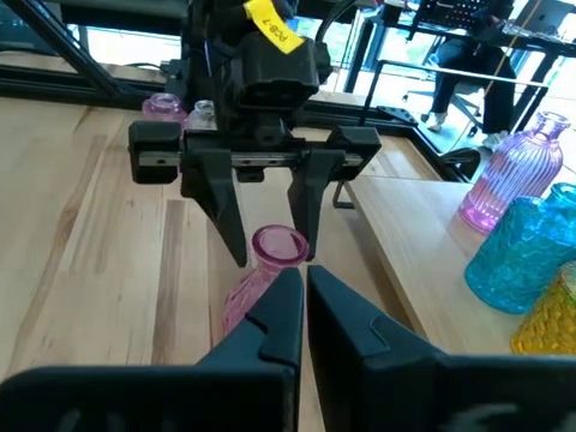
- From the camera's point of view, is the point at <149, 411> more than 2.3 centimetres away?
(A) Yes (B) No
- A
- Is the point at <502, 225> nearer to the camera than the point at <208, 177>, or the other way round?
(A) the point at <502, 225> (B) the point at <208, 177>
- B
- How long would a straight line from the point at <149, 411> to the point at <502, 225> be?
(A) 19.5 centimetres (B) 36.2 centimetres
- B
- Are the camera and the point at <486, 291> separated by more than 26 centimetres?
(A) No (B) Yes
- B
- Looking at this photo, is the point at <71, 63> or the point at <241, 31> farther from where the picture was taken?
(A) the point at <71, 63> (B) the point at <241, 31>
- A
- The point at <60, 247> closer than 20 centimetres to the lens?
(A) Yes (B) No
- B
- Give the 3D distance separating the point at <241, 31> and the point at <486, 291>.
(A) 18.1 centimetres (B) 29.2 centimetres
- B
